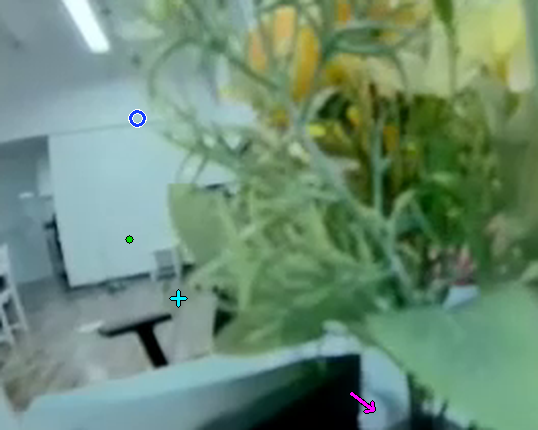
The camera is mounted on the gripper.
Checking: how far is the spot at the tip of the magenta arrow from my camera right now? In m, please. 0.20 m.
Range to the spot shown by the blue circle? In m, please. 4.24 m.
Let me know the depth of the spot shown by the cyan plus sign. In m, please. 3.30 m.
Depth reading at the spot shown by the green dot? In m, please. 4.27 m.
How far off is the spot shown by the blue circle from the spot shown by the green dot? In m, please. 1.54 m.
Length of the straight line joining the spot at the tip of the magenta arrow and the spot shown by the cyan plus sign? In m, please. 3.34 m.
